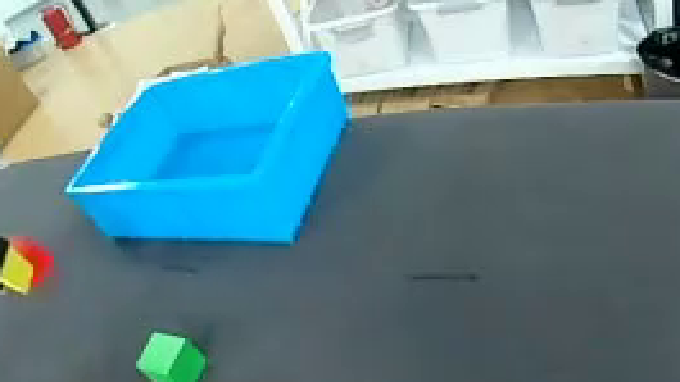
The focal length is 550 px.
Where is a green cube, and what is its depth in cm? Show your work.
Position in the image: (175, 367)
Endpoints: (145, 349), (205, 379)
Span in pixels = √((205 - 145)² + (379 - 349)²) = 67 px
Real span ≈ 4.5 cm
Distance = focal length · real span / span in pixels = 550 · 4.5 / 67 = 36.9 cm
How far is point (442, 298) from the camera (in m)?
0.33
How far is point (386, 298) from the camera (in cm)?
34.7
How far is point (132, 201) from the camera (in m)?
0.45
